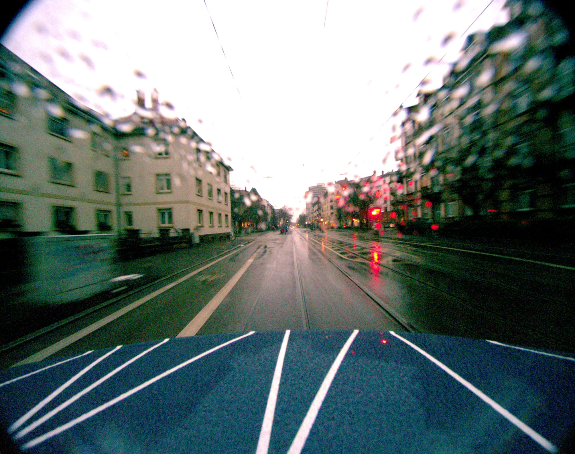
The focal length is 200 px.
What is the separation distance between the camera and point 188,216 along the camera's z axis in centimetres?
1736

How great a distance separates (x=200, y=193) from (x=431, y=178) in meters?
26.7

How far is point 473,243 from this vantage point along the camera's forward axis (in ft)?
37.2

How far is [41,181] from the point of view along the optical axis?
12.0 metres

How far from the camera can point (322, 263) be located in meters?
8.55

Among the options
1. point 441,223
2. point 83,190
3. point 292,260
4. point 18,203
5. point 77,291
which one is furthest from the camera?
point 441,223

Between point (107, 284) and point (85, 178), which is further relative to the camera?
point (85, 178)

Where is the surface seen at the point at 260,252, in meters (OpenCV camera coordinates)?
(-1.80, 1.54, 13.20)

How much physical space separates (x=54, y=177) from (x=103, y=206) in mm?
3421

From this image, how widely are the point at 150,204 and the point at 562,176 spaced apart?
98.0 ft

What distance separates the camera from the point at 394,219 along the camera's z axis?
2758 inches

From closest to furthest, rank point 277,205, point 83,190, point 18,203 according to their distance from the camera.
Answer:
point 18,203 < point 83,190 < point 277,205

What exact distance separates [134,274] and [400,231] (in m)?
26.2

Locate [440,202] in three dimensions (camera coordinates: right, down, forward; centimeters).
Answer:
(1799, -320, 2399)

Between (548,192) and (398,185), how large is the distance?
58276 mm

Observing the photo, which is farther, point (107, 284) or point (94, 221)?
point (94, 221)

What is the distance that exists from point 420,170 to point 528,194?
11.6 m

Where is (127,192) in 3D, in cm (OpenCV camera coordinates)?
(-1424, -322, 1787)

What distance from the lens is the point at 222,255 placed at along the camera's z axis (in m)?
13.6

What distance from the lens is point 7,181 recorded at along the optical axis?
10.5 m

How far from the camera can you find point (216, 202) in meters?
23.7

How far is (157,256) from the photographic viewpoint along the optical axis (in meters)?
12.9

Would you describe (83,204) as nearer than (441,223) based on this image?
Yes
